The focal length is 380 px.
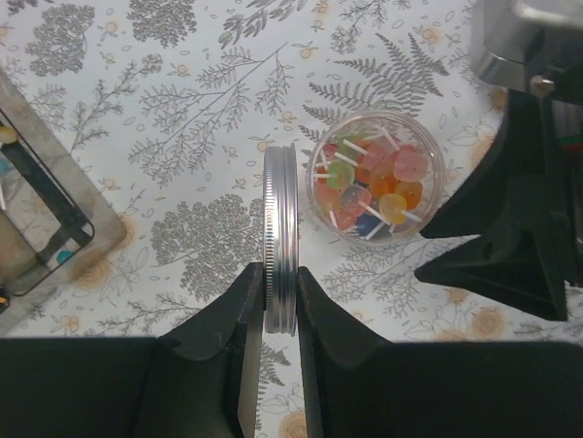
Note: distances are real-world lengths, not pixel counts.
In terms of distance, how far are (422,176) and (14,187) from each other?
1.100 ft

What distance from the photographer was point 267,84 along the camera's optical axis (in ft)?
1.08

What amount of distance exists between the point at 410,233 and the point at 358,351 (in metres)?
0.21

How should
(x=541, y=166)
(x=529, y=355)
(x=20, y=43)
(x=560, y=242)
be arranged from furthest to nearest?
(x=20, y=43) → (x=541, y=166) → (x=560, y=242) → (x=529, y=355)

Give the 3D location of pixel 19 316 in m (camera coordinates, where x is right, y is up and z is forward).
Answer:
(-0.241, -0.086, 0.326)

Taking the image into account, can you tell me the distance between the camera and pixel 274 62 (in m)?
0.33

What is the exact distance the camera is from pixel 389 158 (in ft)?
0.87

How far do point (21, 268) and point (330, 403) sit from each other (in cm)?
36.0

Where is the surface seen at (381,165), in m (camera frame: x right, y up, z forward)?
(0.063, 0.037, 0.269)

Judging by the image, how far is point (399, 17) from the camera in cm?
33.1

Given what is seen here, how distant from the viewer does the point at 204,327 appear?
0.09 metres

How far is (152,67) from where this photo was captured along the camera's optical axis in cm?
32.8

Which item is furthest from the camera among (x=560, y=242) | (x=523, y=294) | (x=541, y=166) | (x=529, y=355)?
(x=523, y=294)

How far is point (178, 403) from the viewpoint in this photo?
1.65 inches

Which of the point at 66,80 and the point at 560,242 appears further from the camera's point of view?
the point at 66,80

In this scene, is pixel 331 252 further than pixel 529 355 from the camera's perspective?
Yes

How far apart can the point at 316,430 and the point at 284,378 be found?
0.28 meters

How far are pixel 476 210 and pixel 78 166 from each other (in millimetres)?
314

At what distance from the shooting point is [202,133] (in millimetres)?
328

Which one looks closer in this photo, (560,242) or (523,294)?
(560,242)

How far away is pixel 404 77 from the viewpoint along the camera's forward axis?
33.1 cm

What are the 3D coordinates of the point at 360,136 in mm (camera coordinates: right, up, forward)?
(50, 59, 277)

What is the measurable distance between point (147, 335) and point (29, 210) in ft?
0.49
